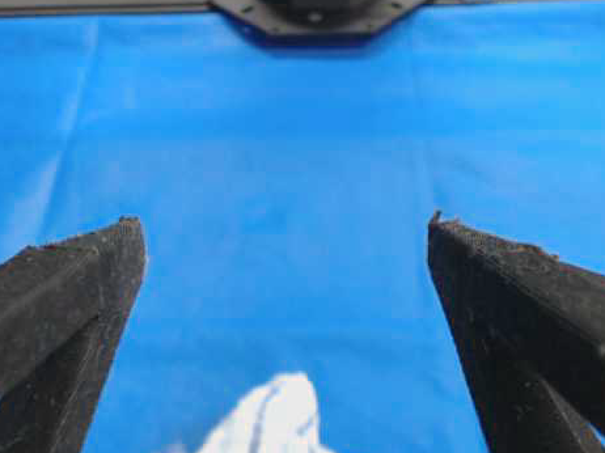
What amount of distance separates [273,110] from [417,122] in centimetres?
11.0

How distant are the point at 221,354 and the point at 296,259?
0.274ft

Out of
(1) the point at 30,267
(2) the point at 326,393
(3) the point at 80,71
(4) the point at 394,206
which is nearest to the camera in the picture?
(1) the point at 30,267

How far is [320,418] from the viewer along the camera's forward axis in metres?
0.45

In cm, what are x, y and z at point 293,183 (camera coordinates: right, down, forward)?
(-0.6, -3.0, 58.1)

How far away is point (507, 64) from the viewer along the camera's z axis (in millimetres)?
671

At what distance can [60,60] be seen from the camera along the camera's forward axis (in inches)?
27.23

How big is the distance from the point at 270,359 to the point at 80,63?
341 millimetres

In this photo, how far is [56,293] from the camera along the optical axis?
0.12m

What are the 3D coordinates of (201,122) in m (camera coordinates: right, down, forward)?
(-0.077, -0.079, 0.629)

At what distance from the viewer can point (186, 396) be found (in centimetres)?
46.6

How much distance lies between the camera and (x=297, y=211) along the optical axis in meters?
0.56

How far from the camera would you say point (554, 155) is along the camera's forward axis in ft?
1.95

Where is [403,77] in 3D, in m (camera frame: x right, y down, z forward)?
(0.081, -0.118, 0.663)

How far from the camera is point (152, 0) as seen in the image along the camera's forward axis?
0.76 m

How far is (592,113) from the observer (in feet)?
2.05

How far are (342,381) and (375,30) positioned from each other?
1.088 feet

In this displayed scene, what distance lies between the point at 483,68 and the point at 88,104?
31.6 cm

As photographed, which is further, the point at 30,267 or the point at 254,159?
the point at 254,159

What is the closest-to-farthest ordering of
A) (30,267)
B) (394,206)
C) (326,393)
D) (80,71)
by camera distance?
(30,267)
(326,393)
(394,206)
(80,71)

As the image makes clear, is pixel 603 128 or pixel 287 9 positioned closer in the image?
pixel 603 128

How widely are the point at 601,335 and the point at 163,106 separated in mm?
574

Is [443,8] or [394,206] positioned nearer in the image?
[394,206]
